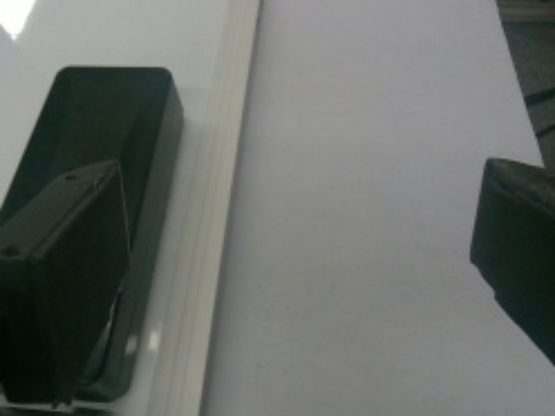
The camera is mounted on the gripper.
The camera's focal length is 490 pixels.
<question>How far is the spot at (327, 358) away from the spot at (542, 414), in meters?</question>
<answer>Approximately 0.074 m.</answer>
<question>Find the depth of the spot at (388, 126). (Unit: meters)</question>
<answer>Around 0.235 m.</answer>
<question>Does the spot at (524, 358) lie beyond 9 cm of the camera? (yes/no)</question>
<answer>yes</answer>
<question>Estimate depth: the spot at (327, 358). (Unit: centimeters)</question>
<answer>The spot at (327, 358) sits about 17.8 cm away.</answer>
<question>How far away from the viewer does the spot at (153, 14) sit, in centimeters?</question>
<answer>26.9 cm, roughly.</answer>
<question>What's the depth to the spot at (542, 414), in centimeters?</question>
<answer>Roughly 16.8 cm from the viewpoint.</answer>
